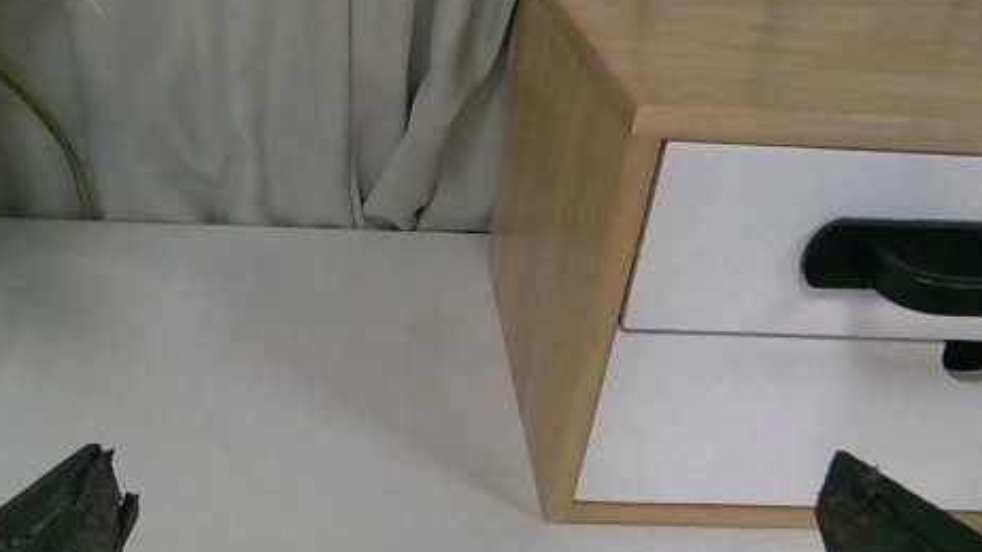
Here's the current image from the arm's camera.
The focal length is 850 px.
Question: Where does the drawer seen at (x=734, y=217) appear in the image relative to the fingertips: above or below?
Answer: Above

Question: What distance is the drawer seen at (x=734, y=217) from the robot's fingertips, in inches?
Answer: 9.7in

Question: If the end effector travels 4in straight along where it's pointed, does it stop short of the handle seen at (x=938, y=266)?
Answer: Yes

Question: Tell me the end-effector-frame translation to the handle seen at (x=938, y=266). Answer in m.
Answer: Right by 0.187m / down by 0.062m / forward by 0.188m

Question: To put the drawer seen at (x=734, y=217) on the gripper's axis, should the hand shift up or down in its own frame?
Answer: Down

